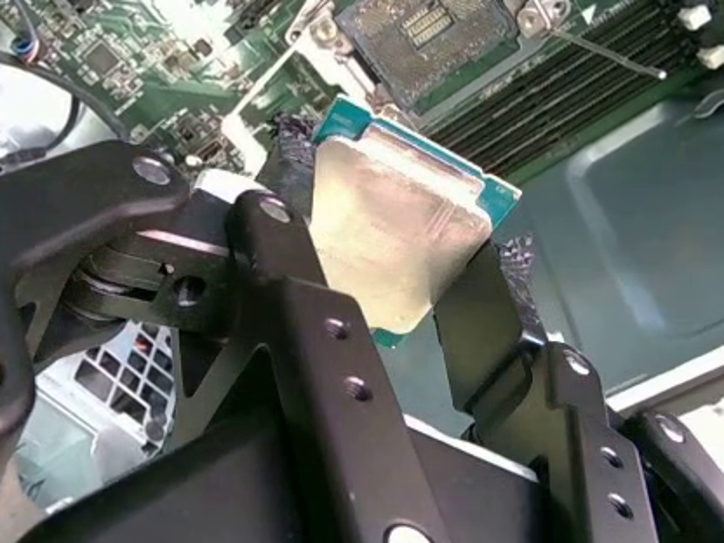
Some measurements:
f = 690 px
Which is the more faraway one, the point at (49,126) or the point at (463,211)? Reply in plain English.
Between the point at (49,126) and the point at (463,211), the one lying at greater depth is the point at (49,126).
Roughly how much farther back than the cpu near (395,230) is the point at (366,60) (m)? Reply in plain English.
The distance from the camera to the point at (366,60) exceeds that to the cpu near (395,230) by 0.145 metres.
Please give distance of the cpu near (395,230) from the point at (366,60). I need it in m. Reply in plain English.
The cpu near (395,230) and the point at (366,60) are 0.167 metres apart.
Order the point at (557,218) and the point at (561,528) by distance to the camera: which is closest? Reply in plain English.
Comparing how far the point at (557,218) and the point at (561,528) are from the camera, the nearer is the point at (561,528).
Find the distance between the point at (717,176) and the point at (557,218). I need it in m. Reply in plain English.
A string stretched from the point at (717,176) to the point at (557,218) would measure 0.064 metres.
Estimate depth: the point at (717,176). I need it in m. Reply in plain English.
Looking through the camera, the point at (717,176) is about 0.262 metres away.
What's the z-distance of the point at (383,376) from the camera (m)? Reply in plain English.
The distance between the camera and the point at (383,376) comes out to 0.085 metres.
